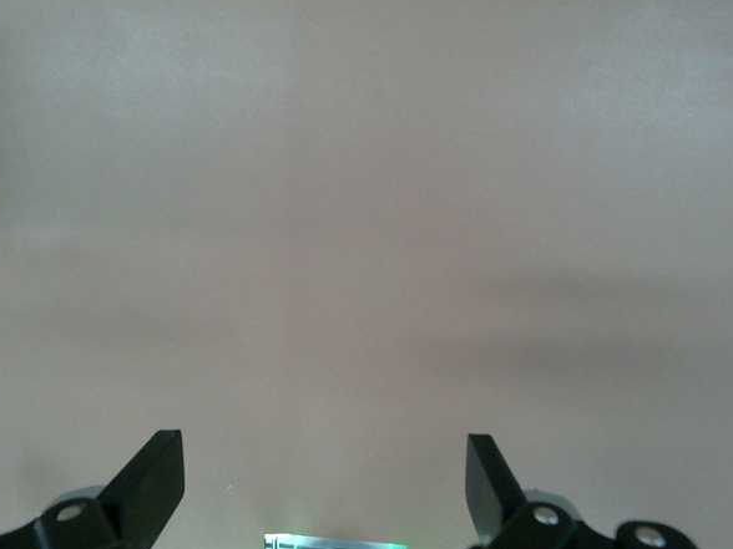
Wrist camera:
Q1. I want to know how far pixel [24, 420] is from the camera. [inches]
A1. Approx. 25.1 in

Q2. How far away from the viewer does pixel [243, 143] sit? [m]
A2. Approx. 0.534 m

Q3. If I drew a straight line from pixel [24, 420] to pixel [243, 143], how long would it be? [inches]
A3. Approx. 18.9 in

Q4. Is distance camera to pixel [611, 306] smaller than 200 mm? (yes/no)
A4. No

